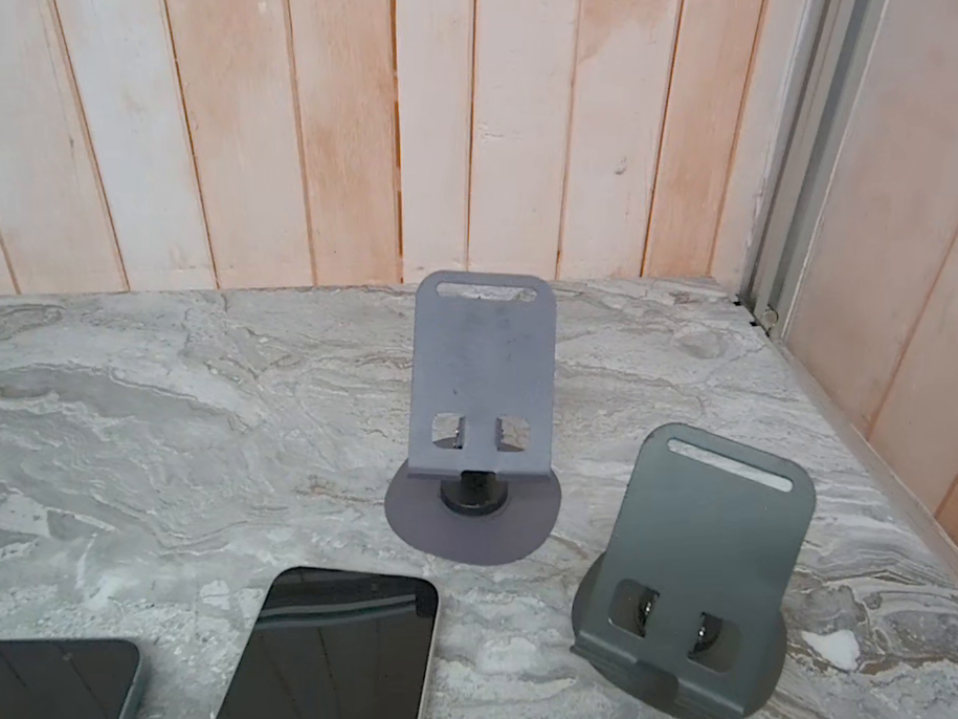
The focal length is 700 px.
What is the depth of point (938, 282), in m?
0.402
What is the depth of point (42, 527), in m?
0.323
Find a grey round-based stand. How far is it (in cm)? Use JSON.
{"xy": [497, 537], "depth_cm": 32.5}
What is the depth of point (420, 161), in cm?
49.3
